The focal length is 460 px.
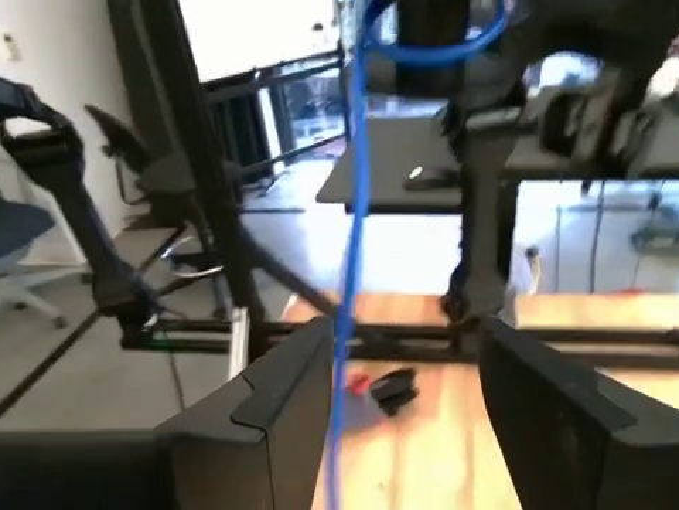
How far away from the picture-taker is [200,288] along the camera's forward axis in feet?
7.865

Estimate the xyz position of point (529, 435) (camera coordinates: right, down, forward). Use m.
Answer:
(0.033, 0.031, 0.077)

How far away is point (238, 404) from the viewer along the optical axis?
0.064 metres

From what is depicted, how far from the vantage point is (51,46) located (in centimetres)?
256.5

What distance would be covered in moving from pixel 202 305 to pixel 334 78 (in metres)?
1.867

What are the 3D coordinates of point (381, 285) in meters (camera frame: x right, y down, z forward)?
(0.211, 0.151, 2.261)

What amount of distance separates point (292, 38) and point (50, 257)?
6.344 feet

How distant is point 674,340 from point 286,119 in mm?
2990

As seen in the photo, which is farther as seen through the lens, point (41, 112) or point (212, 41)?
point (212, 41)

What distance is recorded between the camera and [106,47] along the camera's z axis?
9.429 ft

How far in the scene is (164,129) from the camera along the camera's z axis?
113.68 inches

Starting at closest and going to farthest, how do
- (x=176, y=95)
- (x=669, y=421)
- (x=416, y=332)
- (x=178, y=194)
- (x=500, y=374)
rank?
(x=669, y=421) < (x=500, y=374) < (x=176, y=95) < (x=416, y=332) < (x=178, y=194)

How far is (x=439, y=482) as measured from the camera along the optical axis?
22.47 inches

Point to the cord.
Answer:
(360,194)

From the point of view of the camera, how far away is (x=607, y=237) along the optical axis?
239.2cm

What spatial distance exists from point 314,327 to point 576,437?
53mm

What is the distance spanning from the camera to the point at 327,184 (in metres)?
1.087

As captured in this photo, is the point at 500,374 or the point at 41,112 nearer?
the point at 500,374
